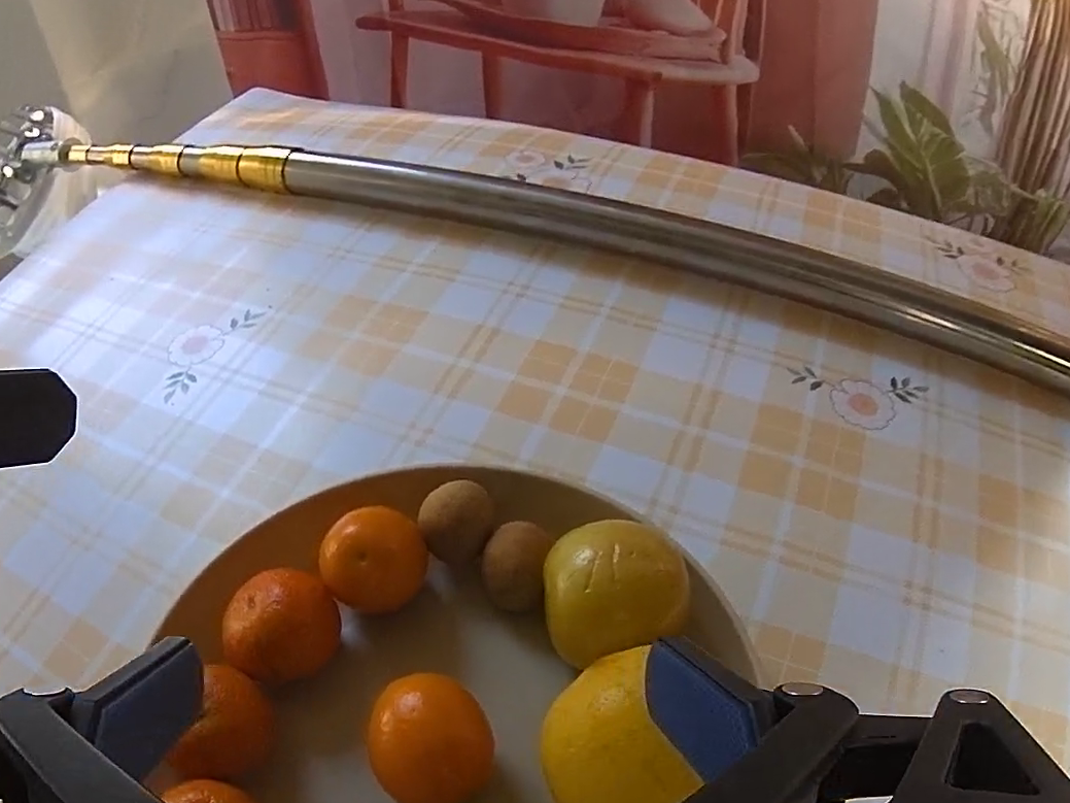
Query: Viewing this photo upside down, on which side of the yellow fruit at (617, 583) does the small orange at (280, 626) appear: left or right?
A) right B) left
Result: A
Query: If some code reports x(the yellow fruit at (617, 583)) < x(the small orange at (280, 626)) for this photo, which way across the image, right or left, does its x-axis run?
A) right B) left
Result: B
